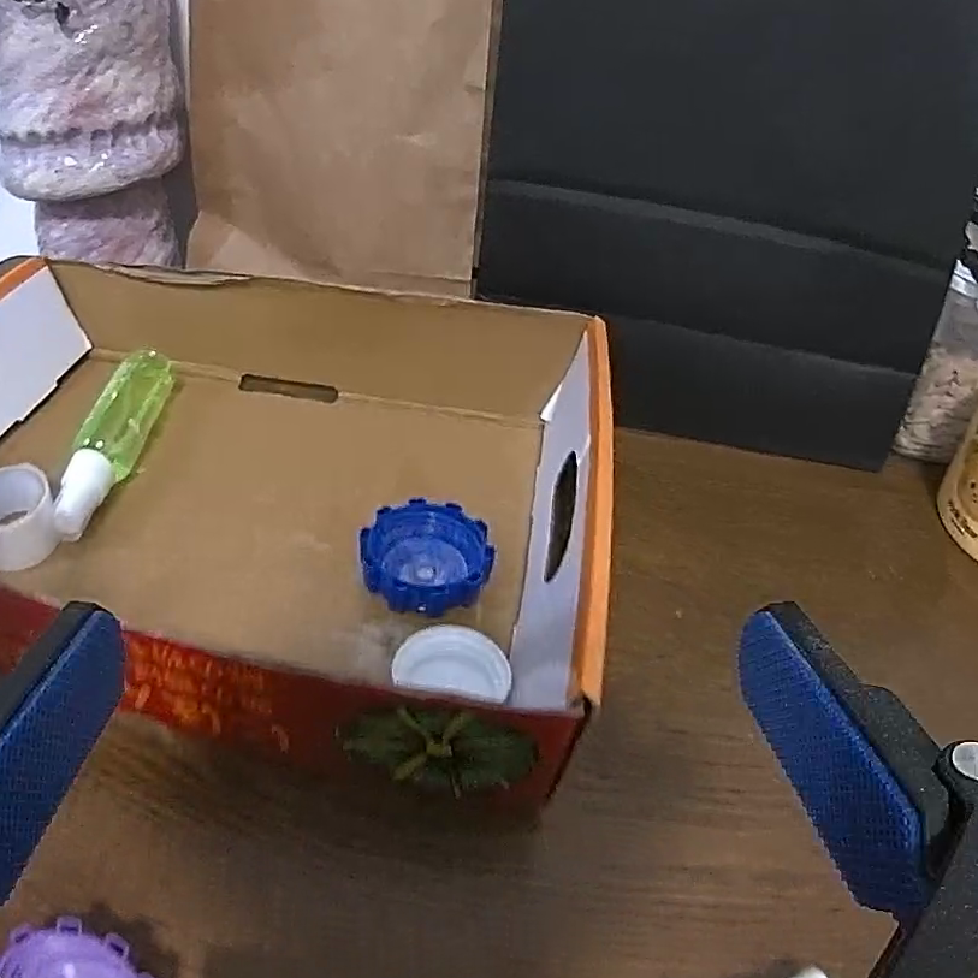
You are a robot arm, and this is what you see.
(1) Test: the blue cap at pixel column 425, row 556 width greater than 3.8 cm?
Solution: yes
(2) I need the actual distance from the blue cap at pixel column 425, row 556 to the white lid at pixel column 452, row 664, not the on-screen one. Measure in centimetres. Roughly is fine. Tell me briefly.
Solution: Roughly 5 cm.
(3) Compute the depth of the table at pixel column 699, row 788 in camera coordinates. Measure in centimetres. Roughly is fine. Answer in a sentence.
Solution: It's about 22 cm away.
(4) What distance is the white lid at pixel column 452, row 664 from the camera at? Measure in centimetres. Roughly is fine. Answer in a sentence.
Solution: Its depth is about 25 cm.
